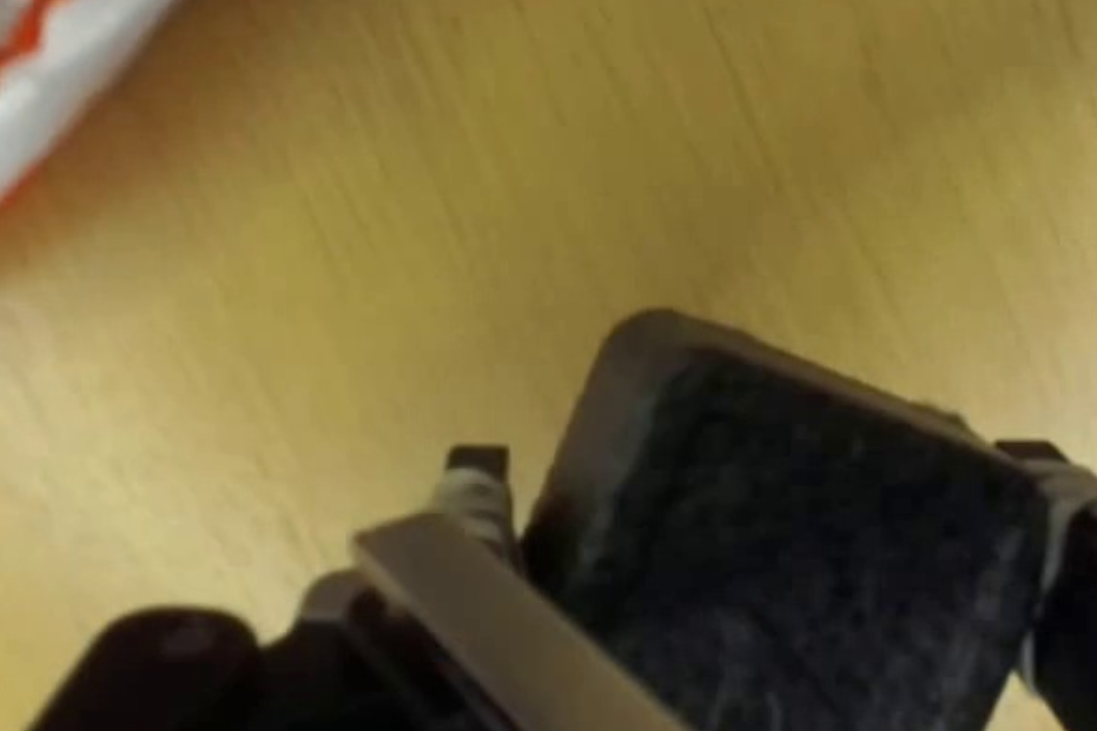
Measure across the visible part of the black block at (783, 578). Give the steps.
Actual size ~ 5.2 cm
Edge pixels: (548, 481), (1012, 673)
Size in pixels = sqrt((1012 - 548)**2 + (673 - 481)**2) = 502 px
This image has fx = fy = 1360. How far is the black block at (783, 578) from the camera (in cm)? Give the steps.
Distance from the camera = focal length * actual size / size in pixels = 1360 * 5.2 / 502 = 14.1 cm
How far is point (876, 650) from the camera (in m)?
0.140
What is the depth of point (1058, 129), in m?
0.254
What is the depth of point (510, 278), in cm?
28.8
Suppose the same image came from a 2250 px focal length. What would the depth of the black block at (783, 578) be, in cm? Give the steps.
Distance from the camera = focal length * actual size / size in pixels = 2250 * 5.2 / 502 = 23.3 cm
